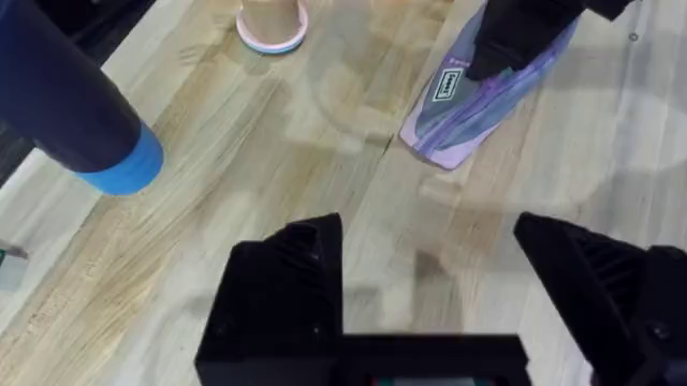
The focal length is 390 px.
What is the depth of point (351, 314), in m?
0.36
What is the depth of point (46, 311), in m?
0.34
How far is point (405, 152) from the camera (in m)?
0.42
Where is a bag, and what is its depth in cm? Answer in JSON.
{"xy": [480, 95], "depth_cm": 34.0}
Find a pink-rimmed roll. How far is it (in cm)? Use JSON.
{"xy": [272, 25], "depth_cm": 40.8}
